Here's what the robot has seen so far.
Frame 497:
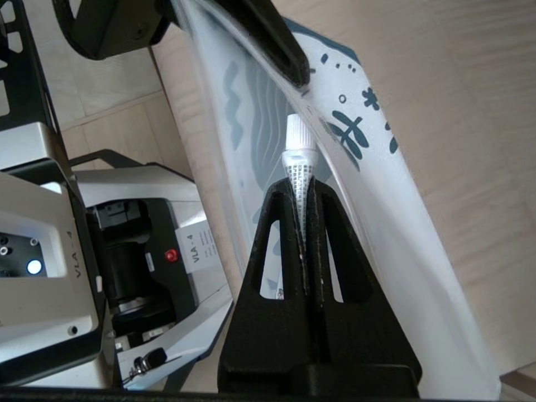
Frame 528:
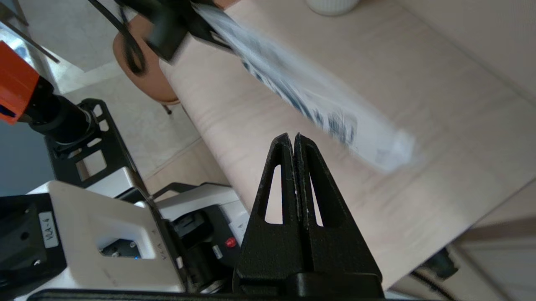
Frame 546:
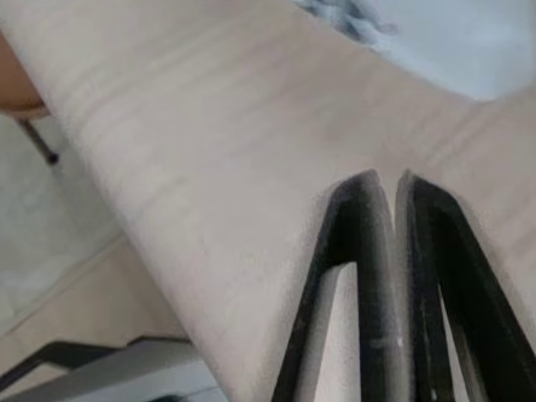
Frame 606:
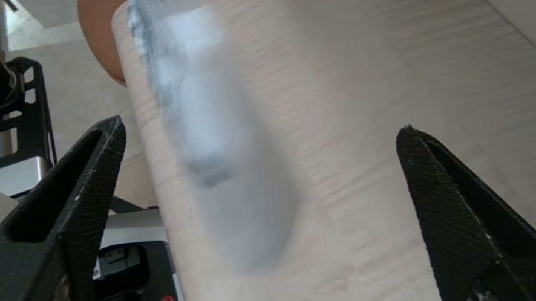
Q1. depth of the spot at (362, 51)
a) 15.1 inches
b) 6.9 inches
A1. a

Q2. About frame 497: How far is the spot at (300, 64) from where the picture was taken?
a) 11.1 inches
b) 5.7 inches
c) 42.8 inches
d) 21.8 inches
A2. b

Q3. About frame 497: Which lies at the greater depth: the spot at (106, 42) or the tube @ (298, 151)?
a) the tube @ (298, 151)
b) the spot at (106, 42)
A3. b

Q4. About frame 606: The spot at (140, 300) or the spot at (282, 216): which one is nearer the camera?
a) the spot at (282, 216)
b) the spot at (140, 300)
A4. a

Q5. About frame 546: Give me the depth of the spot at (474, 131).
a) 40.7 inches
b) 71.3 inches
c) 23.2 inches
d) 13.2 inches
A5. d

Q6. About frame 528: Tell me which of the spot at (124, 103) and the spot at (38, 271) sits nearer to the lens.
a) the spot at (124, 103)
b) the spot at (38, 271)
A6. b

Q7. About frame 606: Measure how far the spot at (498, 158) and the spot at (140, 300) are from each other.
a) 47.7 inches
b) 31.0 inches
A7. b

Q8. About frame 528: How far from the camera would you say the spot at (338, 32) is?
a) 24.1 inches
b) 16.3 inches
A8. b

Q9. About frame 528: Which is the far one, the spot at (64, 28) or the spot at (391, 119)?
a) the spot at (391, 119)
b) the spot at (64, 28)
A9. b

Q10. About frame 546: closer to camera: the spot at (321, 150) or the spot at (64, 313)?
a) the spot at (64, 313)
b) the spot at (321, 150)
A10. b

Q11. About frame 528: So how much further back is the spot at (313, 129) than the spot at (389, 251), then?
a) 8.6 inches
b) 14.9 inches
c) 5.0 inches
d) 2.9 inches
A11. d

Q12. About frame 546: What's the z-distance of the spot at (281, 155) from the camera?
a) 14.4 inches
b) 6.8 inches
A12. a

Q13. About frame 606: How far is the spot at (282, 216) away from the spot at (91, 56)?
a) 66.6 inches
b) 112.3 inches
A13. a

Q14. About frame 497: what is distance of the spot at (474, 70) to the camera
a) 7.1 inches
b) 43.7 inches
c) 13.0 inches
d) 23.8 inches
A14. c

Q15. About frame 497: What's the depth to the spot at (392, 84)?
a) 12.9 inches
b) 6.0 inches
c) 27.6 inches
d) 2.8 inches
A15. a

